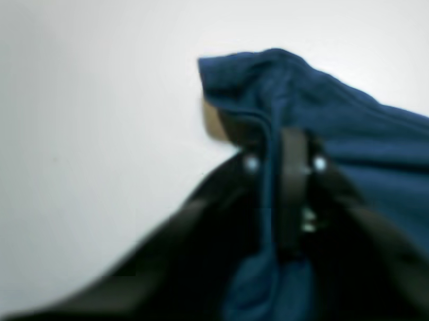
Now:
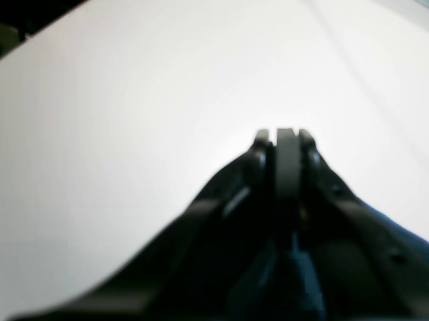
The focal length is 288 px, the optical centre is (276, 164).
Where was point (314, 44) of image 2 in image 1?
out of view
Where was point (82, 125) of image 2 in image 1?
[27, 48]
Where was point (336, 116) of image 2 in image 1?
out of view
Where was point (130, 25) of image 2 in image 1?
out of view
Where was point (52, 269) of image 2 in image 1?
[8, 286]
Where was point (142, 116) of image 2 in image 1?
[110, 9]
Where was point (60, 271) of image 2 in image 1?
[18, 287]
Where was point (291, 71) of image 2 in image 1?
out of view
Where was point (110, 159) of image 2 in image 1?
[71, 94]
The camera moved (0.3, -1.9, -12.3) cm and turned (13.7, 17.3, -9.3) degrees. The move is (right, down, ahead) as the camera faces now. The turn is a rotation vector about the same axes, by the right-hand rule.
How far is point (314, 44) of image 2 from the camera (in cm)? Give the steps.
Match in image 1: out of view, so can't triangulate
Depth by eye ~ 35.9 cm
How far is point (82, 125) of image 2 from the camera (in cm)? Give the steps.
Match in image 1: (27, 48)
Lens distortion: small
Corrected for the turn = (27, 48) rotated by (-13.7, -17.3, 9.3) degrees = (-115, 39)
Disparity in x = -115 - 82 = -197 px
Pixels from centre = -115 - 276 = -391 px
Depth = (focal length * move right - pixels from centre * move ahead) / disparity = (288 * 0.3 - (-391) * (-12.3)) / (-197) = (86.4 - 4809.3) / (-197) = -4722.9 / (-197) = 24.0 cm
